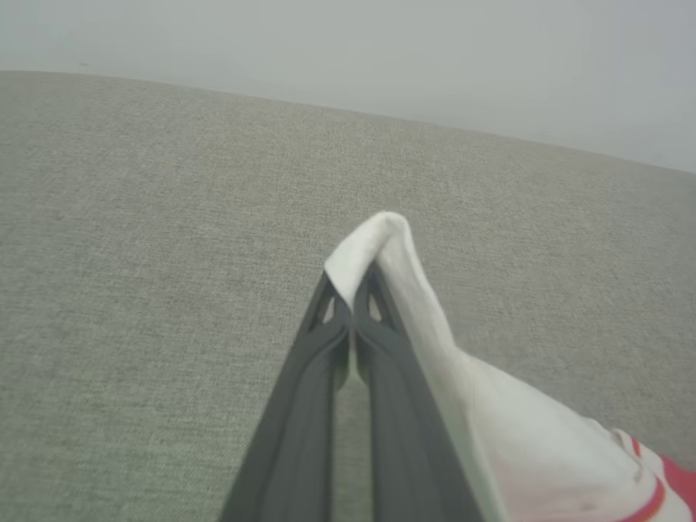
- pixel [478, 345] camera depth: 18.1 cm
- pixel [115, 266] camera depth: 18.8 cm
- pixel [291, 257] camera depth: 20.5 cm
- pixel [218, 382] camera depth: 15.7 cm
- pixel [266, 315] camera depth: 17.9 cm
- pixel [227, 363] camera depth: 16.2 cm
